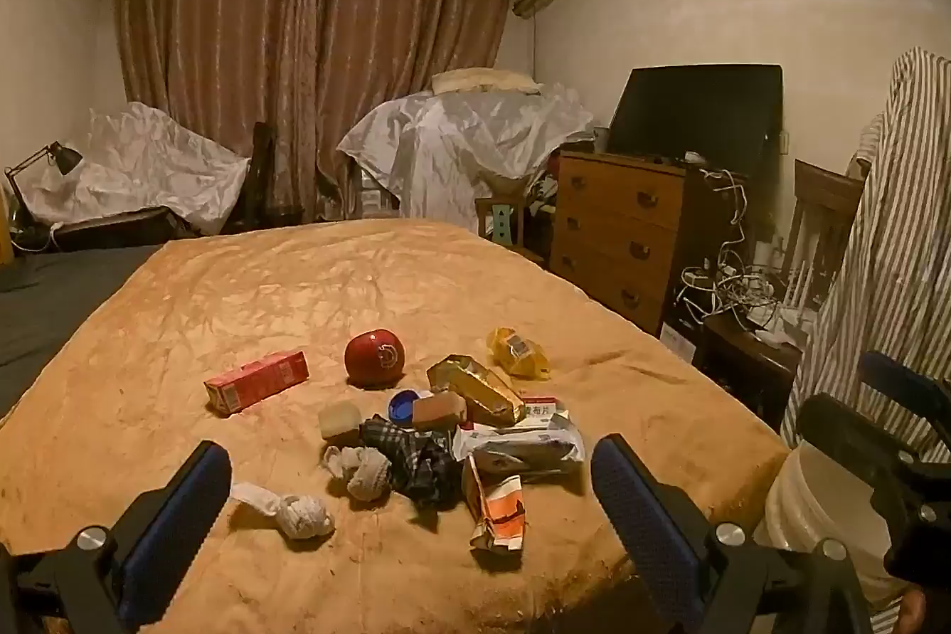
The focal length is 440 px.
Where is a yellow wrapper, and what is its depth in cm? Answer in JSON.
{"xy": [520, 353], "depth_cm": 56.1}
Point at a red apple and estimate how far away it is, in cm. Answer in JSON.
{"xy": [374, 358], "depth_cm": 53.2}
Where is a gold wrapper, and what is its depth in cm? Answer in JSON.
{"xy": [477, 388], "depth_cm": 46.9}
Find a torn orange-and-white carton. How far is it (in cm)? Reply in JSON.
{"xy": [498, 513], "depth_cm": 34.2}
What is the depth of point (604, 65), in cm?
186.7
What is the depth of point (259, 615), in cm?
25.7
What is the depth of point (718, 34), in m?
1.15
